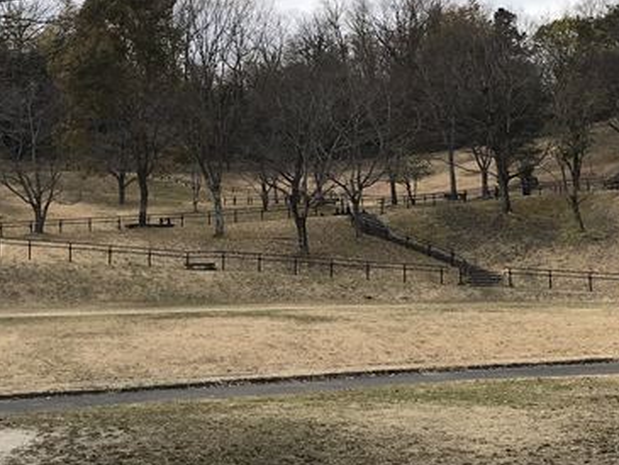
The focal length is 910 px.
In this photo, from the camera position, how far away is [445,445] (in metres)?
9.89

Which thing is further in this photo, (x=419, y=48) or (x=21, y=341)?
(x=419, y=48)

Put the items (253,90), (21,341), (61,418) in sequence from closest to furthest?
(61,418)
(21,341)
(253,90)

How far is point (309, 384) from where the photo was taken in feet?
50.4

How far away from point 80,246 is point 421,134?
111 feet

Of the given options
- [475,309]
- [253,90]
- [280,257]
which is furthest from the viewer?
[253,90]

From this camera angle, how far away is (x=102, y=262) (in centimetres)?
3568

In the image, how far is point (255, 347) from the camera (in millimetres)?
19196

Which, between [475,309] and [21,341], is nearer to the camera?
[21,341]

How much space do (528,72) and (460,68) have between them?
165 inches

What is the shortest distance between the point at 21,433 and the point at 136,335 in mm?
10199

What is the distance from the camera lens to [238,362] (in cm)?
1770

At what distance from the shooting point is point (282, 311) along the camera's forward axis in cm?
2721

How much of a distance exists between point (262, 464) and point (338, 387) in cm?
608

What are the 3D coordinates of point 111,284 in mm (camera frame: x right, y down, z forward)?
(-7174, 1857, 33061)

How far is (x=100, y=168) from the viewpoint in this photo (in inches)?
2189

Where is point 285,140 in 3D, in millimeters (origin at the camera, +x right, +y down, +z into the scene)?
(-1160, -4521, 44235)

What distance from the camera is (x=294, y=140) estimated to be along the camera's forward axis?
43303 mm

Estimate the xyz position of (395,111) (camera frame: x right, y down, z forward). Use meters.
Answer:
(5.23, -7.34, 54.64)

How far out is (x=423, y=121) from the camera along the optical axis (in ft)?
194

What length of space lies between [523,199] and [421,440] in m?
43.9

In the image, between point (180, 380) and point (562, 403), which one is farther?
point (180, 380)

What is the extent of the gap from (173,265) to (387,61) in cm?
4078
